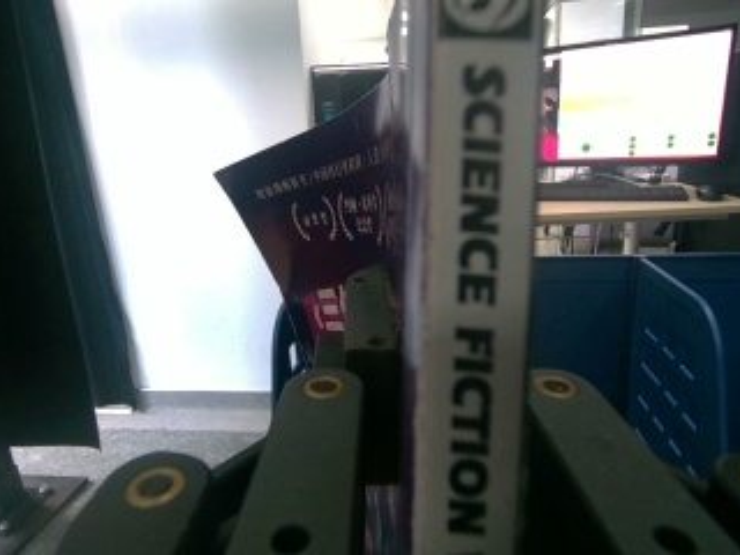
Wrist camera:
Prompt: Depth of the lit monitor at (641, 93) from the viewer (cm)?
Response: Roughly 145.7 centimeters from the viewpoint.

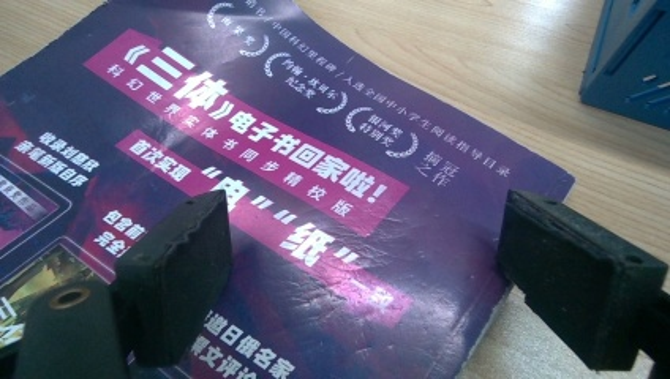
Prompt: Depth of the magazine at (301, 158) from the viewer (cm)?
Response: Roughly 12.0 centimeters from the viewpoint.

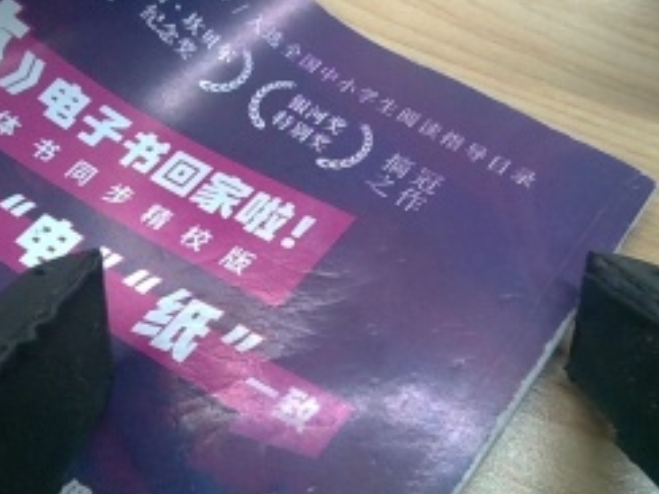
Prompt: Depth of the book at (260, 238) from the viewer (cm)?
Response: Roughly 10.9 centimeters from the viewpoint.

